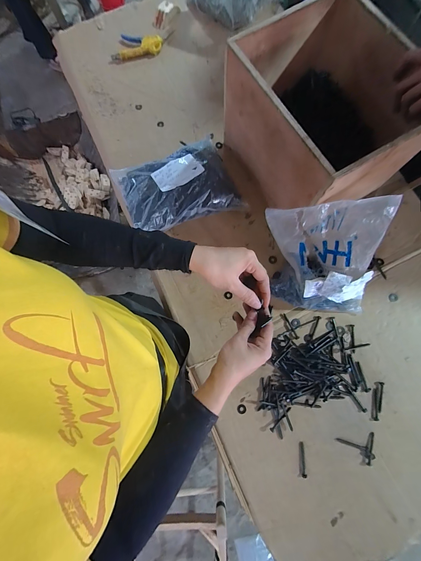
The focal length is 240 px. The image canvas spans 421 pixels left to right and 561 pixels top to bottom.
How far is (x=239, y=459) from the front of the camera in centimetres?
49.4

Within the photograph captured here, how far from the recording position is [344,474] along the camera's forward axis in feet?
1.626

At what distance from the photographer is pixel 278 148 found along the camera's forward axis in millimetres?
443

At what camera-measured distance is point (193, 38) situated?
2.329ft

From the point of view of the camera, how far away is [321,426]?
513 mm

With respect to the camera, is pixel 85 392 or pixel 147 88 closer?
pixel 85 392

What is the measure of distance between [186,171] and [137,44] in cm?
50.2

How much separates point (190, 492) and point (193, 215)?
1073 mm

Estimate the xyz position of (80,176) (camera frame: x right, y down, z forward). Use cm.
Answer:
(-76.7, -61.6, 144.8)

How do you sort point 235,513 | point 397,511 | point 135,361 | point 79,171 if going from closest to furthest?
point 135,361, point 397,511, point 235,513, point 79,171

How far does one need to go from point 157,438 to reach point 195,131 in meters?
0.719

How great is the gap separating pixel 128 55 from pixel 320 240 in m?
0.780

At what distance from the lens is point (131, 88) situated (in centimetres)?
71.8

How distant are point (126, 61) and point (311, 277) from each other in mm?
818

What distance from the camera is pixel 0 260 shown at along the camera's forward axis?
17.6cm

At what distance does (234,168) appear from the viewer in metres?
0.646

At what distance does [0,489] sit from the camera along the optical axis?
0.447 ft

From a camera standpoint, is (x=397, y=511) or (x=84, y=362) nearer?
(x=84, y=362)

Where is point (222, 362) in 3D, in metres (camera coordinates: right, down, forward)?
(0.018, 0.121, 0.358)

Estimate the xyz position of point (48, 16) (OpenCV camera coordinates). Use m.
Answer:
(-1.169, -1.912, 1.770)

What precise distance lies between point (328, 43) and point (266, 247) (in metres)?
0.431

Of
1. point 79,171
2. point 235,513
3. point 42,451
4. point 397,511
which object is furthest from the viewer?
point 79,171
